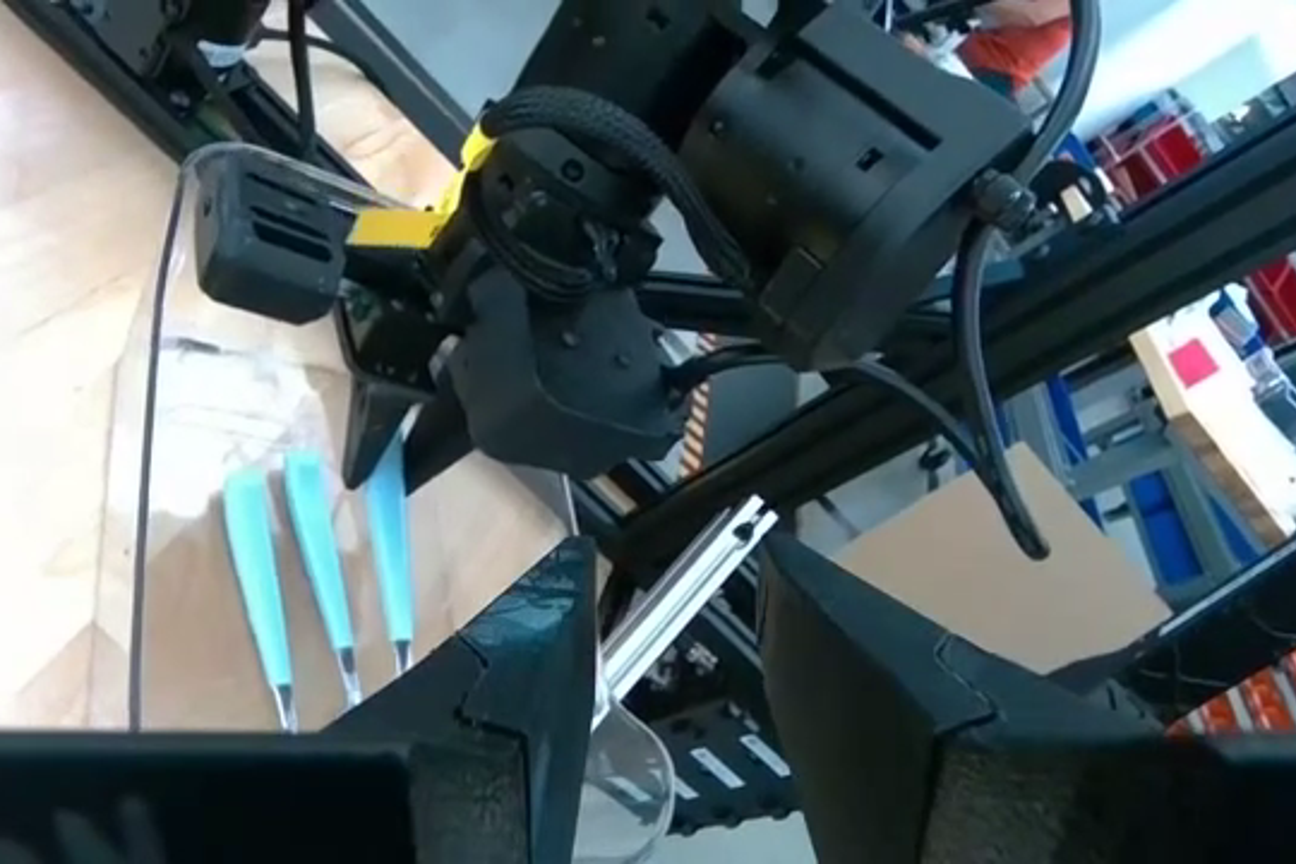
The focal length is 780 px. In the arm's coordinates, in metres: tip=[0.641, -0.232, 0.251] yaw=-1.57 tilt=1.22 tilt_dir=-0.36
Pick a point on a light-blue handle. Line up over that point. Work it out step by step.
Light-blue handle: pixel (308, 493)
Where the gripper would land: below the picture
Gap right in the picture ≈ 0.021 m
Gap up in the picture ≈ 0.149 m
Picture right, in the arm's axes = (cos(yaw), sin(yaw)) = (cos(-1.57), sin(-1.57)) = (0.001, -1.000)
Picture up, in the arm's axes = (-sin(yaw), cos(yaw)) = (1.000, 0.001)
Move = gap right · picture right + gap up · picture up = 0.021 · (0.001, -1.000) + 0.149 · (1.000, 0.001) = (0.149, -0.021) m
New position = tip + move = (0.641, -0.232) + (0.149, -0.021) = (0.790, -0.253) m
Distance to move = √(0.149² + (-0.021)²) = 0.150 m
Lined up before the move (within 0.02 m)? 0.150 ≥ 0.02, so no
